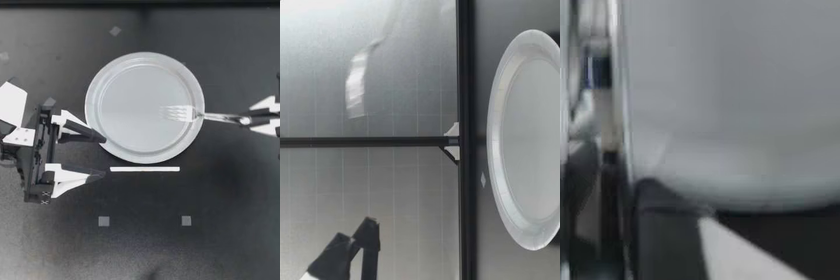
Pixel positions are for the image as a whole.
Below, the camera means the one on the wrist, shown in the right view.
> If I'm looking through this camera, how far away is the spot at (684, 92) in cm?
It's about 31.6 centimetres away.
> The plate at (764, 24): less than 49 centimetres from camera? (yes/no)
yes
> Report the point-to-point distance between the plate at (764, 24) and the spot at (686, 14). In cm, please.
Around 3.3 centimetres.
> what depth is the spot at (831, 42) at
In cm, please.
The spot at (831, 42) sits about 34.8 centimetres away.
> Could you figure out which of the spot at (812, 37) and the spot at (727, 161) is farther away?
The spot at (812, 37).
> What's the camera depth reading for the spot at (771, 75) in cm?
That's 33.1 centimetres.
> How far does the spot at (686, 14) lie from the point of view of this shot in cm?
33.1 centimetres.
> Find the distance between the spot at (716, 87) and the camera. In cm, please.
Around 32.1 centimetres.
